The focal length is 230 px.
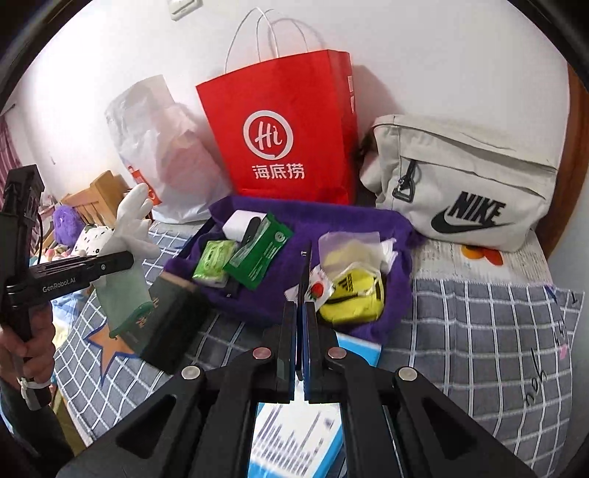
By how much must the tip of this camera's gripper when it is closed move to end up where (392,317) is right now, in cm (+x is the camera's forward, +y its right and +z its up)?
(7.9, 9.3, -3.1)

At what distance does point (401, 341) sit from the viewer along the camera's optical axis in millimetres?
222

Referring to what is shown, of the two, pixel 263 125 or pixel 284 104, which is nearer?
pixel 284 104

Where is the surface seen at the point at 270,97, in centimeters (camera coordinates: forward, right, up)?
(26.4, -4.0, 21.3)

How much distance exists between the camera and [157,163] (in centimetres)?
32.2

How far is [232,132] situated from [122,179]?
770mm

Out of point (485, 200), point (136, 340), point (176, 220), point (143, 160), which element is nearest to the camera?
point (136, 340)

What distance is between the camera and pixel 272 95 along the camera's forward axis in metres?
0.261

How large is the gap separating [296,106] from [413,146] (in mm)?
168

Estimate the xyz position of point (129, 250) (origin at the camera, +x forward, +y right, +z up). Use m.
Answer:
(0.184, -0.174, -0.001)

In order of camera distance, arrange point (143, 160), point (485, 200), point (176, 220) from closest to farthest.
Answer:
1. point (485, 200)
2. point (143, 160)
3. point (176, 220)

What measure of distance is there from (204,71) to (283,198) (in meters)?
0.348

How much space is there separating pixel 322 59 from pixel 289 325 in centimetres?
29.4

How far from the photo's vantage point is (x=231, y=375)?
6.4 cm

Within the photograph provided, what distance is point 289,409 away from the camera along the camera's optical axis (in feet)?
0.488

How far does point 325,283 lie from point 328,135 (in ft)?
0.656

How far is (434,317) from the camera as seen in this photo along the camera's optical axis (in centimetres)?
22.7

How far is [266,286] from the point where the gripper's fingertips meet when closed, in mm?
184

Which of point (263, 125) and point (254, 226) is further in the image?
point (254, 226)

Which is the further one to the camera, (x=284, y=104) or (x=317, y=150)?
(x=317, y=150)

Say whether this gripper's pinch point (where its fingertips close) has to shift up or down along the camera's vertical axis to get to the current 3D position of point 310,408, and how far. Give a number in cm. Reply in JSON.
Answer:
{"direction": "down", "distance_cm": 8.8}

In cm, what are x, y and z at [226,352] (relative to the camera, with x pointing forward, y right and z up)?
(25.0, -8.9, -12.5)

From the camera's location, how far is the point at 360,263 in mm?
248

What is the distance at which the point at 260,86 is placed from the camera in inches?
10.03

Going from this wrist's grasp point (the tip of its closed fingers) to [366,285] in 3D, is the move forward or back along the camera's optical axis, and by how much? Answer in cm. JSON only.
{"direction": "forward", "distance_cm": 11.8}

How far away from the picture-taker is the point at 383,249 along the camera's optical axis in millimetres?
278

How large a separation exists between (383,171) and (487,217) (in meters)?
0.175
